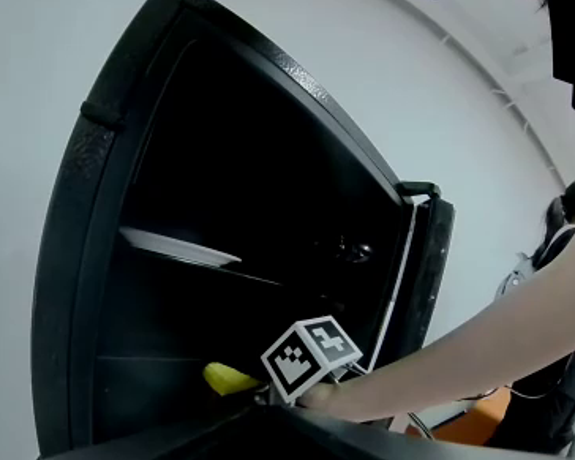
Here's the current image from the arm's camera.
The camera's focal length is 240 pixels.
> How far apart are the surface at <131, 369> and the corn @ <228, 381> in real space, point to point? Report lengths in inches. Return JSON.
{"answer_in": 7.7}
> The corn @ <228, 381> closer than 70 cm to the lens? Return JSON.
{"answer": true}
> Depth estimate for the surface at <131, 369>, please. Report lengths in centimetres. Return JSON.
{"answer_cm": 32.6}
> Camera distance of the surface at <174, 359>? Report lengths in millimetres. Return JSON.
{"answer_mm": 385}
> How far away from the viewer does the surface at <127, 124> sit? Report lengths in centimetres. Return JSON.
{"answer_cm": 10.0}
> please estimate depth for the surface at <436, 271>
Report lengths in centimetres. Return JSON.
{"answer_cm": 30.2}
